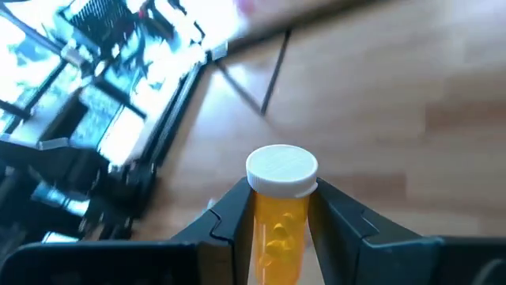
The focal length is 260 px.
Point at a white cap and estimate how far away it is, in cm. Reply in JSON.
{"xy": [281, 165], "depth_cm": 9.2}
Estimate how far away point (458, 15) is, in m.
0.319
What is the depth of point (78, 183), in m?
0.406
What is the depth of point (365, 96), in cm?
33.5
